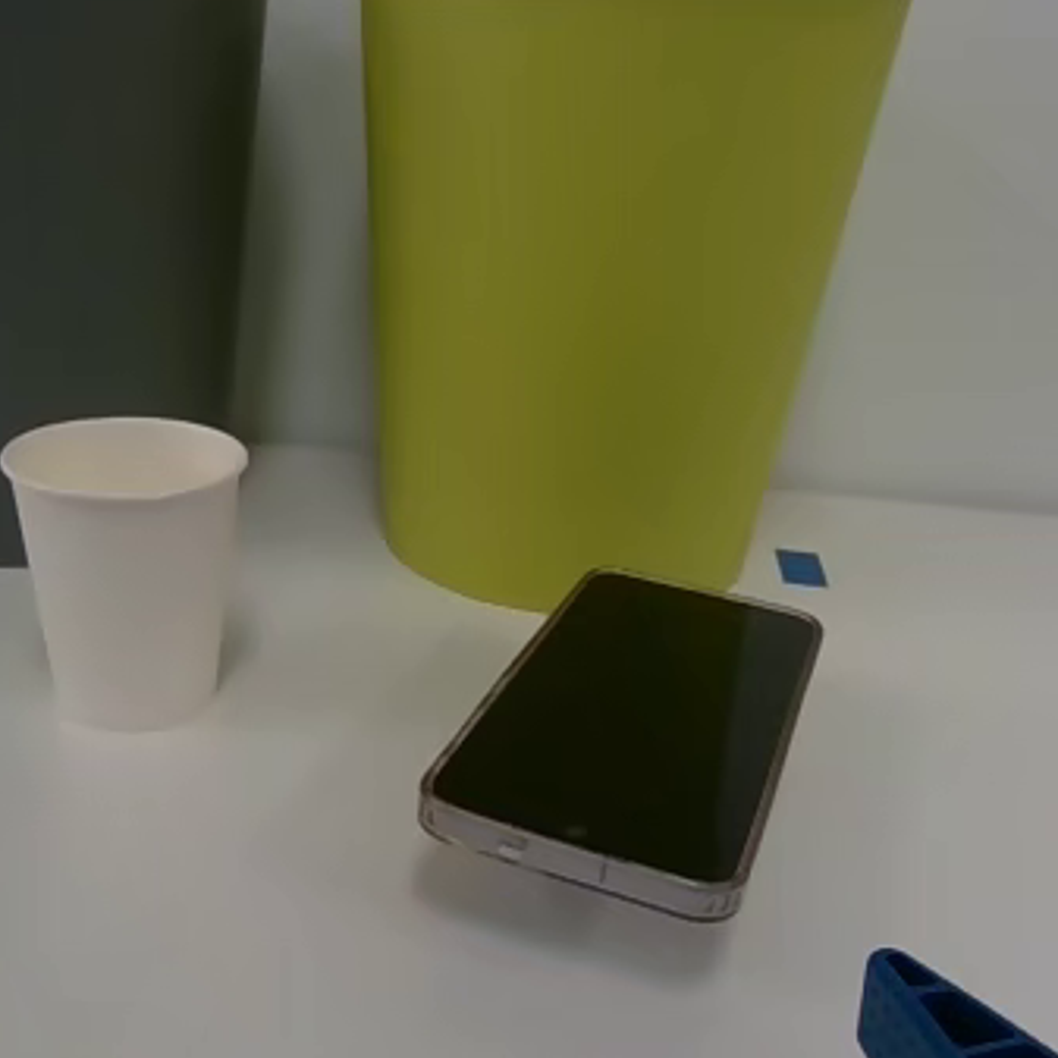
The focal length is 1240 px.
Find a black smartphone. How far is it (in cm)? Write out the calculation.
Pixel: (648, 742)
Opposite edges: (495, 689), (777, 776)
Apparent size = sqrt((777 - 495)^2 + (776 - 689)^2) = 295 px
True size ≈ 7.9 cm
Distance from the camera = focal length * true size / apparent size = 1240 * 7.9 / 295 = 33.2 cm
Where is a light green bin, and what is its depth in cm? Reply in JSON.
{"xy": [607, 240], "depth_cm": 40.5}
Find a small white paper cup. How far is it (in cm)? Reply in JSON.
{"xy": [130, 554], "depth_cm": 35.0}
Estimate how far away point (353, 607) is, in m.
0.477
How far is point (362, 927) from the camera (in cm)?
31.2
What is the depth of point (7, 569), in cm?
49.1
